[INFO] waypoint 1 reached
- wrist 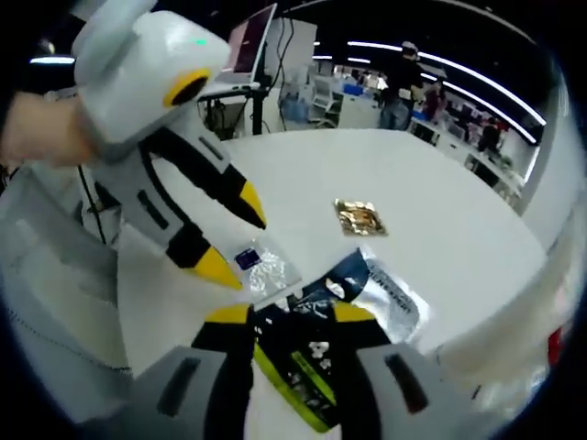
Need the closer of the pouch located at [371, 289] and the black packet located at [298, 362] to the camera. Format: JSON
{"value": "black packet"}
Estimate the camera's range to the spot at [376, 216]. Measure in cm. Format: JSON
{"value_cm": 25.4}
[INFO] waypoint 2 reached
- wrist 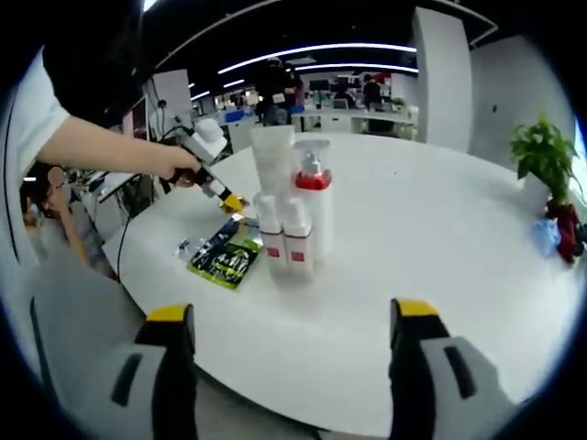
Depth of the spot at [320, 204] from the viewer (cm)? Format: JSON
{"value_cm": 21.5}
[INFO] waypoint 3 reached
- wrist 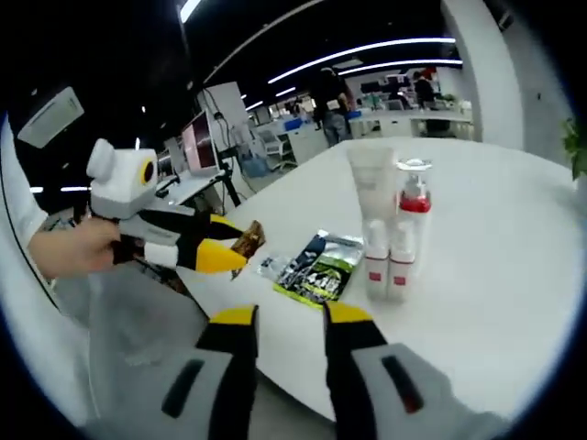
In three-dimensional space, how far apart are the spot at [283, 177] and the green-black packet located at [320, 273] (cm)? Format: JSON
{"value_cm": 58.8}
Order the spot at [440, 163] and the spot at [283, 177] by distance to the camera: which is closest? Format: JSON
{"value": "spot at [440, 163]"}
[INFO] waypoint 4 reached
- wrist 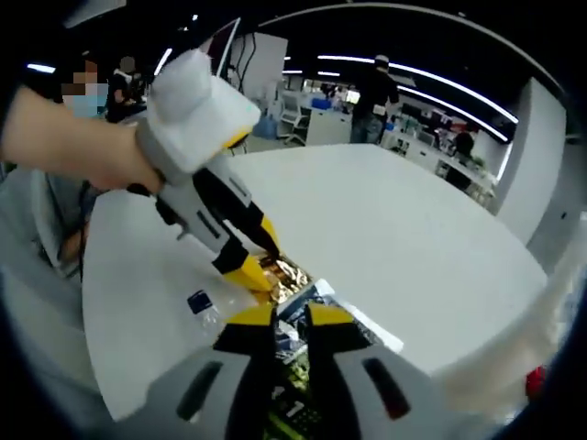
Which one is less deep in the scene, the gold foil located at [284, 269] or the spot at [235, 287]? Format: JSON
{"value": "spot at [235, 287]"}
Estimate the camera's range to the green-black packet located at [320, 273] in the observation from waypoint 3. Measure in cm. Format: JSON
{"value_cm": 29.8}
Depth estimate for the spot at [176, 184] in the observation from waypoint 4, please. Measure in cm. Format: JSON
{"value_cm": 11.7}
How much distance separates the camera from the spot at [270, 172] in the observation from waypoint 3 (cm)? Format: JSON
{"value_cm": 368.2}
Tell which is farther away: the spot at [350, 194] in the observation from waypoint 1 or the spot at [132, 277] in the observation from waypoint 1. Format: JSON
{"value": "spot at [350, 194] in the observation from waypoint 1"}
